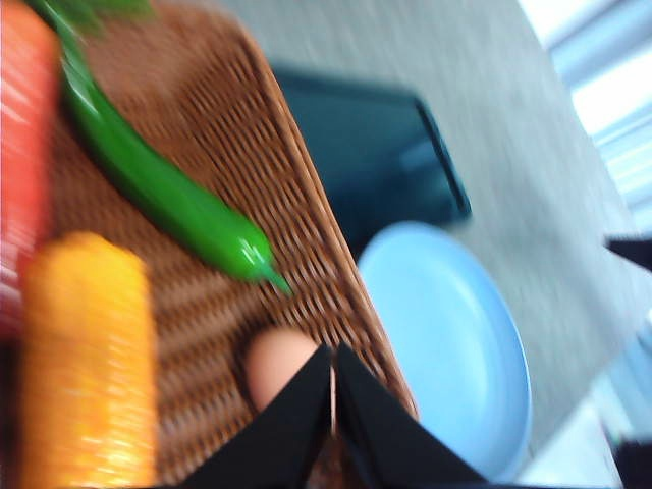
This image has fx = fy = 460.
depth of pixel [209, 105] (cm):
29.5
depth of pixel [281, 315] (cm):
27.1
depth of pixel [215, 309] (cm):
25.8
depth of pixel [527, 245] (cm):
56.1
